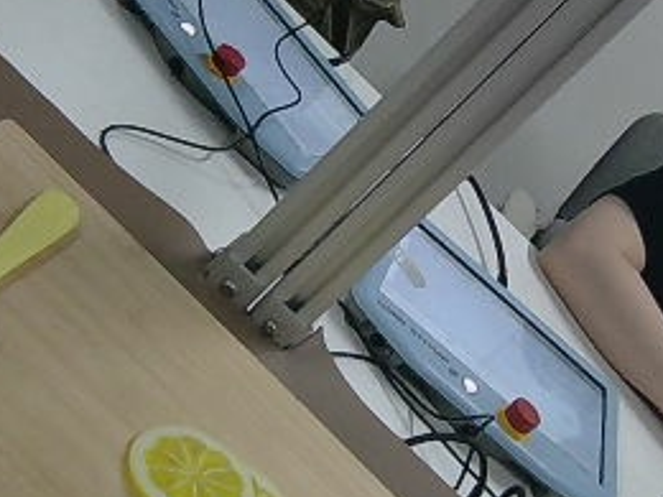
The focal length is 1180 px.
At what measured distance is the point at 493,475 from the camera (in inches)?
37.97

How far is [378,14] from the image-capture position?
1729 millimetres

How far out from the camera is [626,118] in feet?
8.28

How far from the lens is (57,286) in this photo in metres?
0.57

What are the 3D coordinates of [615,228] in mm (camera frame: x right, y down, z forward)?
(325, -23, 1328)

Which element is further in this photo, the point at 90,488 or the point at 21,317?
the point at 21,317

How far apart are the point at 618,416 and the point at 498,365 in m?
0.15

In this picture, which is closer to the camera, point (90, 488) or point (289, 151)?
point (90, 488)

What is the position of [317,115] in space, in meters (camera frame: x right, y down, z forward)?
(-0.013, -0.126, 1.126)

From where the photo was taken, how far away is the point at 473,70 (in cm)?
59.3

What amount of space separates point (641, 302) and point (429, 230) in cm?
30.0

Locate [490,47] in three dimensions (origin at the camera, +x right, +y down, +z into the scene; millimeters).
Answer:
(80, -102, 587)

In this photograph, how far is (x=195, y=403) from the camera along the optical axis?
0.58 metres

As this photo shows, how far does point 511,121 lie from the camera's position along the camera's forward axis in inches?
23.58

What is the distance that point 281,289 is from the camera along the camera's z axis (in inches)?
26.24

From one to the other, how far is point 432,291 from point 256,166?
19.0 centimetres

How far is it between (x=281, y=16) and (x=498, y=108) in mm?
659

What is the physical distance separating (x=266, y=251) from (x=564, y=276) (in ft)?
2.33

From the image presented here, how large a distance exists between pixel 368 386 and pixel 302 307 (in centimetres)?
27.3

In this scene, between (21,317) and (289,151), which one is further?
(289,151)

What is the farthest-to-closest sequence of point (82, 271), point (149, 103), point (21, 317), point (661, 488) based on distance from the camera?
point (661, 488) > point (149, 103) > point (82, 271) > point (21, 317)

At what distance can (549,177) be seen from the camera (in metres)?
2.62

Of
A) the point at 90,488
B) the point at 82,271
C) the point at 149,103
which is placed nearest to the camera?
the point at 90,488
